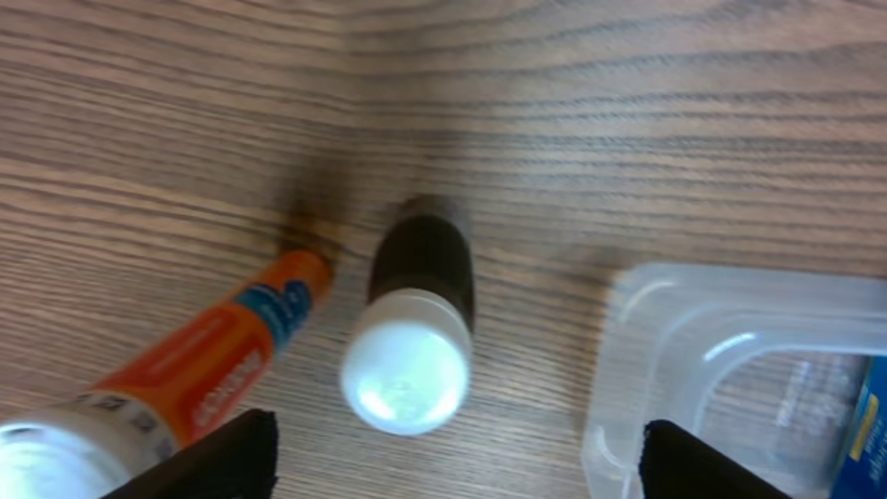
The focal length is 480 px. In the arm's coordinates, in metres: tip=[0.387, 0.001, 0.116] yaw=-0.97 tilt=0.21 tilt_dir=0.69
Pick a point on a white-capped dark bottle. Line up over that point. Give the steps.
White-capped dark bottle: pixel (412, 348)
Spot straight below the gripper: (455, 405)
Offset right in the picture ≈ -0.009 m
Offset up in the picture ≈ 0.013 m
Picture right, in the arm's axes = (cos(yaw), sin(yaw)) = (cos(-0.97), sin(-0.97)) = (0.565, -0.825)
Picture up, in the arm's axes = (-sin(yaw), cos(yaw)) = (0.825, 0.565)
Move = offset right × picture right + offset up × picture up = -0.009 × (0.565, -0.825) + 0.013 × (0.825, 0.565) = (0.006, 0.015) m
New position = tip + move = (0.387, 0.001) + (0.006, 0.015) = (0.393, 0.016) m
Distance to move = √(0.006² + 0.015²) = 0.016 m
Lined up to begin with (within 0.02 m)? 0.016 < 0.02, so yes
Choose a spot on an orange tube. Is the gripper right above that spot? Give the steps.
Orange tube: pixel (205, 363)
Spot straight below the gripper: (455, 405)
Offset right in the picture ≈ -0.063 m
Offset up in the picture ≈ 0.002 m
Picture right, in the arm's axes = (cos(yaw), sin(yaw)) = (cos(-0.97), sin(-0.97)) = (0.565, -0.825)
Picture up, in the arm's axes = (-sin(yaw), cos(yaw)) = (0.825, 0.565)
Move = offset right × picture right + offset up × picture up = -0.063 × (0.565, -0.825) + 0.002 × (0.825, 0.565) = (-0.034, 0.053) m
New position = tip + move = (0.387, 0.001) + (-0.034, 0.053) = (0.353, 0.054) m
Distance to move = √((-0.034)² + 0.053²) = 0.063 m
Lined up (within 0.02 m)? 0.063 ≥ 0.02, so no
